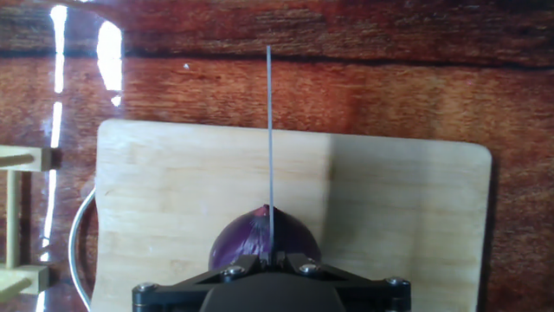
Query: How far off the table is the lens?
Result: approx. 35.1cm
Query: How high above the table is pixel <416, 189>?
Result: approx. 1.8cm
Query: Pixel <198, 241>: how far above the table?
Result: approx. 1.7cm
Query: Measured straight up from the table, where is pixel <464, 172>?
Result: approx. 1.8cm
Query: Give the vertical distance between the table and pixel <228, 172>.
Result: approx. 1.7cm
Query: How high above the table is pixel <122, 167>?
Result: approx. 1.7cm
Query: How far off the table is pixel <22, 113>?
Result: approx. 0.0cm
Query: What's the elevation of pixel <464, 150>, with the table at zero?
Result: approx. 1.7cm
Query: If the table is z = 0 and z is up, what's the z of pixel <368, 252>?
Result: approx. 1.7cm
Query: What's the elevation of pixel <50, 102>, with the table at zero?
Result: approx. 0.0cm
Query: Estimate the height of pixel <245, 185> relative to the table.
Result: approx. 1.7cm
